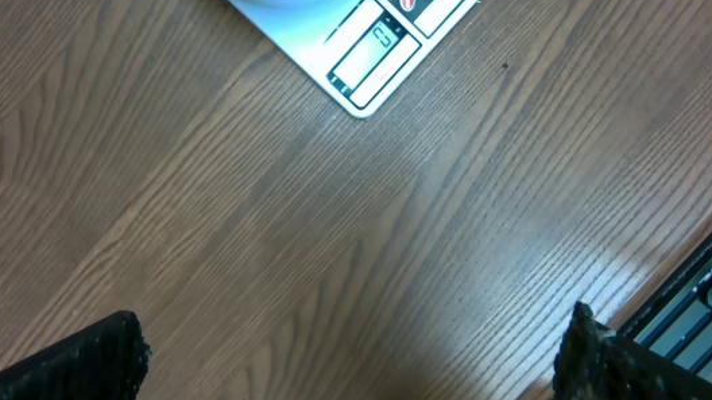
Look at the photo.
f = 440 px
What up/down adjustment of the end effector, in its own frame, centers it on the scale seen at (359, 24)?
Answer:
Move 1.3 in up.
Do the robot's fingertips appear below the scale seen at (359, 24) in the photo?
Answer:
Yes.
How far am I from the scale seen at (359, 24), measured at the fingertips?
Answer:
10.8 in from the fingertips.
